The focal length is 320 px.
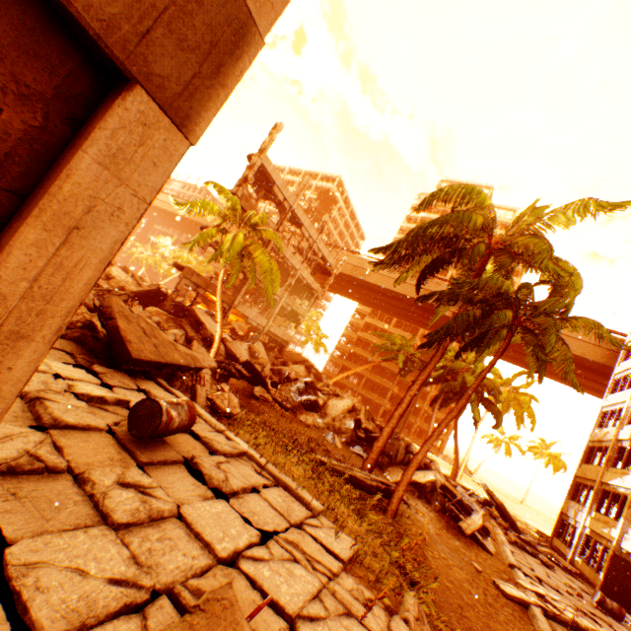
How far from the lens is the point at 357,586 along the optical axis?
159 inches

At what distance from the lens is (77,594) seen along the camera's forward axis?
2166 mm

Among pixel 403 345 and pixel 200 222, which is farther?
pixel 200 222

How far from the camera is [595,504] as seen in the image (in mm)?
20469

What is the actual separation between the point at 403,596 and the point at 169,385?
6675 mm

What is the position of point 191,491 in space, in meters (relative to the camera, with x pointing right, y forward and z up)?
(-1.61, 4.12, -2.30)

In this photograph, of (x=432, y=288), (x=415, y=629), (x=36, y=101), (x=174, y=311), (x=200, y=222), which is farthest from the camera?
(x=200, y=222)

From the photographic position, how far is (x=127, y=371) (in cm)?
732

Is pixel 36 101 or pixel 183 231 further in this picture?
pixel 183 231

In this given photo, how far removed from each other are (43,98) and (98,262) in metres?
0.59

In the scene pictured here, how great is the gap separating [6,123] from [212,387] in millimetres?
11931

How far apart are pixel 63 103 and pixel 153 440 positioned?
183 inches

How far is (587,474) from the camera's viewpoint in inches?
907

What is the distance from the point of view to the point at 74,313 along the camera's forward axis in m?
1.34

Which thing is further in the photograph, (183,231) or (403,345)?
(183,231)

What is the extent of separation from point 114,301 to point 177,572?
22.2 feet

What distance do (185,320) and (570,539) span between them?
1171 inches

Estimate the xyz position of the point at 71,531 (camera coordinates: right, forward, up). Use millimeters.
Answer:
(-1999, 2584, -1772)

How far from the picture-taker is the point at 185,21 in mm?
1273

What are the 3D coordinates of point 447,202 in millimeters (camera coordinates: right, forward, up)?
(4723, 11320, 4051)

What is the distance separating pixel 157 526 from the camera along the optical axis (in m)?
3.21

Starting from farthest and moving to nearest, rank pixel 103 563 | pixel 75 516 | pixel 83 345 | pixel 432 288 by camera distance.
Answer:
pixel 432 288 → pixel 83 345 → pixel 75 516 → pixel 103 563

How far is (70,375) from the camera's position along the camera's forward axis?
550 centimetres
